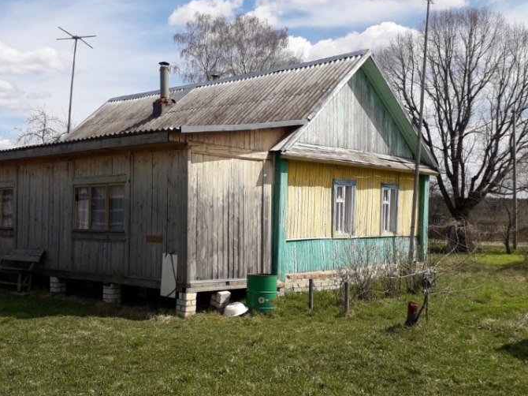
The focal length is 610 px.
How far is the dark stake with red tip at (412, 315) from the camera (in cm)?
926.6
